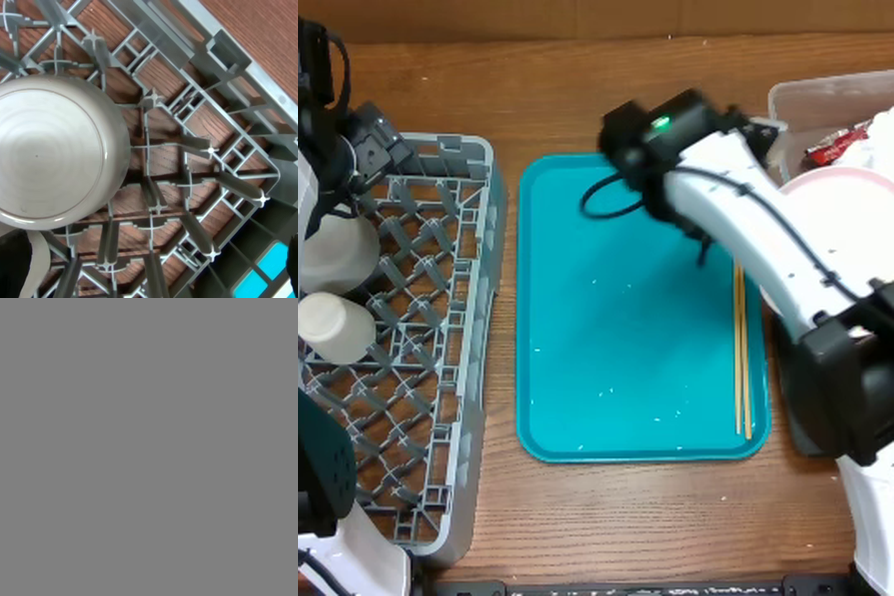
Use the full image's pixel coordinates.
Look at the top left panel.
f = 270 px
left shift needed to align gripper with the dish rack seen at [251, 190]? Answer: no
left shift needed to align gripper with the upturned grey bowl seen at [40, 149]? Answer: yes
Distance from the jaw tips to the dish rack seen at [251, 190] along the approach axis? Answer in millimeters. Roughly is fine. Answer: 95 mm
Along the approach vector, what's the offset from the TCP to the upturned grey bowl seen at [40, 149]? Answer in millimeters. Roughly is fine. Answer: 78 mm
